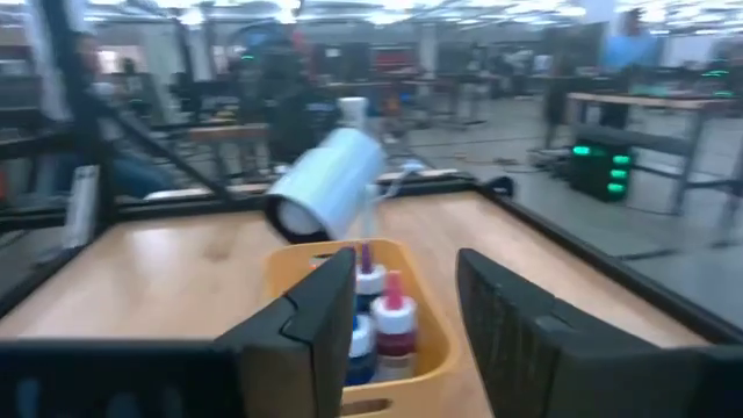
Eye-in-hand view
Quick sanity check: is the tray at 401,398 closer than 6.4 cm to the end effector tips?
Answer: no
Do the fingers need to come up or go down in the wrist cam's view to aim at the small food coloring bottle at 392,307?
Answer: down
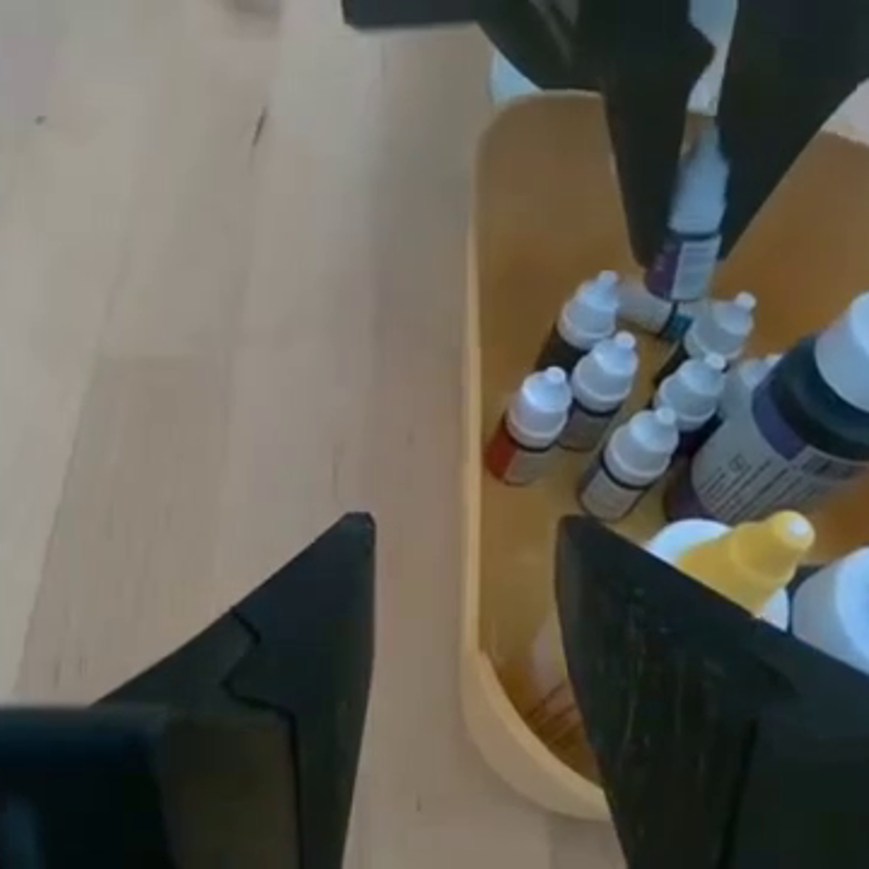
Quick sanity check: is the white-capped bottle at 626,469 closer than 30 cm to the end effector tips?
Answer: yes
